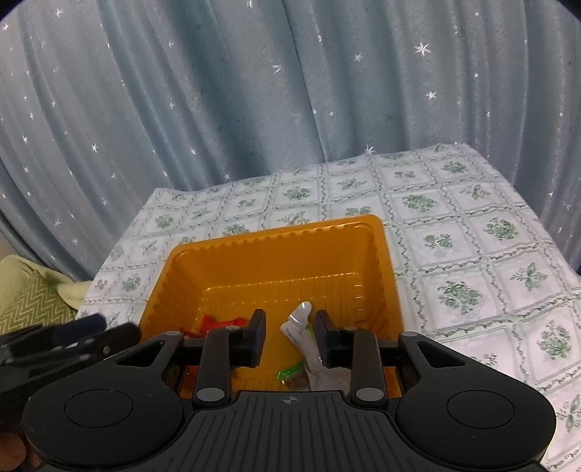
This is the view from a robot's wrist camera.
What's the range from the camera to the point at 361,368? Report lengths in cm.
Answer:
6.9 centimetres
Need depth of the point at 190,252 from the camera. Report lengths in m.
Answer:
0.344 metres
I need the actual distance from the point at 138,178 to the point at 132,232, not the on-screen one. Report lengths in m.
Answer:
0.187 metres
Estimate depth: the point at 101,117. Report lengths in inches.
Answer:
19.7 inches
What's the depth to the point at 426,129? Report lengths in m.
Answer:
0.493 metres
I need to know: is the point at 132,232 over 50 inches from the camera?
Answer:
No
